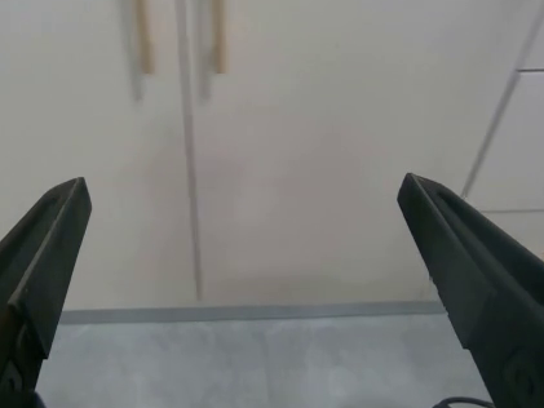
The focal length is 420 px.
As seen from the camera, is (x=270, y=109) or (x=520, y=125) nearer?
(x=270, y=109)

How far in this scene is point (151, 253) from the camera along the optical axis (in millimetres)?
672

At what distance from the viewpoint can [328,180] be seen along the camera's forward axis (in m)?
0.627

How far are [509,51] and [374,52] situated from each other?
168 millimetres

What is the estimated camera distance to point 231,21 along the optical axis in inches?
18.47

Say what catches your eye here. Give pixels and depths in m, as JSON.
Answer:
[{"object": "cupboard doors", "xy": [322, 138], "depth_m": 0.582}]

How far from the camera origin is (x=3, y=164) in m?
0.532

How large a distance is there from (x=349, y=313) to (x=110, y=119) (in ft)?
2.072

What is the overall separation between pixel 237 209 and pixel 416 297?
0.411m

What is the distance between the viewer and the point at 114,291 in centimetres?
71.7

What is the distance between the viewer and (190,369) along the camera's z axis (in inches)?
30.76

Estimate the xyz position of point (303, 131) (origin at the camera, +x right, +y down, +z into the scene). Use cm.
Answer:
(3.8, -9.7, 57.0)

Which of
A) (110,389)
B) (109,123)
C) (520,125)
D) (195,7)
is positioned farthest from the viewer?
(110,389)

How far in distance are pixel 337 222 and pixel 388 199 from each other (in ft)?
0.271

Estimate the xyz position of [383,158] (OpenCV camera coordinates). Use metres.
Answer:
(0.152, -0.064, 0.617)

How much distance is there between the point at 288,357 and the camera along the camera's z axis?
0.822 metres

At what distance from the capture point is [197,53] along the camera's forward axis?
48.4 cm

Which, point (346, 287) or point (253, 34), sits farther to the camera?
point (346, 287)
